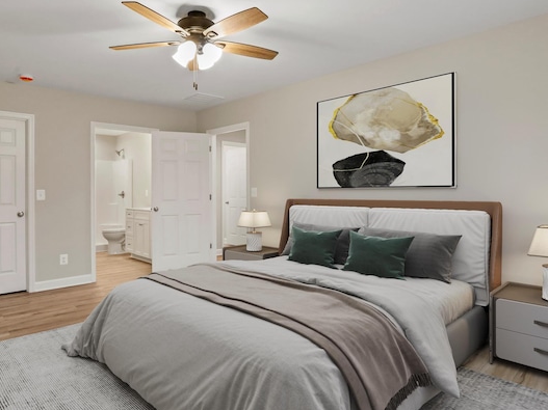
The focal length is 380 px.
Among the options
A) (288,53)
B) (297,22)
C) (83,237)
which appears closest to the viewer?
(297,22)

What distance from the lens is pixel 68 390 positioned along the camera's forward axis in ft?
7.28

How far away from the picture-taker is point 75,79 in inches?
164

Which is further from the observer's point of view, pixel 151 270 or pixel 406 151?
pixel 151 270

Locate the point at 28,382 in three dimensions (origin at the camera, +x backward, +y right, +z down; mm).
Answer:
(-2322, -1513, 1096)

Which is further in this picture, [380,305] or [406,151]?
[406,151]

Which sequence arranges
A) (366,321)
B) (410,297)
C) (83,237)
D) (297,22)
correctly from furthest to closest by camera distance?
(83,237)
(297,22)
(410,297)
(366,321)

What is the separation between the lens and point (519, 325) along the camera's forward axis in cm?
252

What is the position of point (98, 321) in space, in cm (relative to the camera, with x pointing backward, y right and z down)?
(-257, -119, 79)

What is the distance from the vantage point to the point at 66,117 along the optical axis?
471 cm

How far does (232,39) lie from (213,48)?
477 millimetres

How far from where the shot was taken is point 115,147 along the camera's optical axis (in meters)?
7.88

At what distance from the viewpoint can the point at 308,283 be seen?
250 cm

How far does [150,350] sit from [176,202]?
3.49m

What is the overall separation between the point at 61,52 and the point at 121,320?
249 centimetres

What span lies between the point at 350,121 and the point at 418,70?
0.77 meters

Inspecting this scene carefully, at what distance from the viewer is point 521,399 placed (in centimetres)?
220

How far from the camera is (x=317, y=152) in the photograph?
420cm

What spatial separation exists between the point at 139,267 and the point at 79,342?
11.2ft

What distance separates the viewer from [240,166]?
7400mm

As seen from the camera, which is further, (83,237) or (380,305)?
(83,237)

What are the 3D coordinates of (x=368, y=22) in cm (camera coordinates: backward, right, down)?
(-287, 70, -136)

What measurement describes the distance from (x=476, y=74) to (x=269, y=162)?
2427 millimetres
